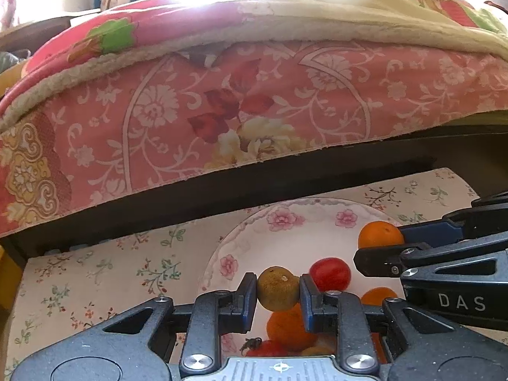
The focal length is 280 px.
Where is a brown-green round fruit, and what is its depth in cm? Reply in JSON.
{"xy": [278, 287], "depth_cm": 14.1}
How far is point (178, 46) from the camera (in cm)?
19.3
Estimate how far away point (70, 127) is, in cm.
20.1
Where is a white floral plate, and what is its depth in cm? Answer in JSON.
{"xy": [282, 222], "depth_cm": 24.7}
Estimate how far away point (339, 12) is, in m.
0.20
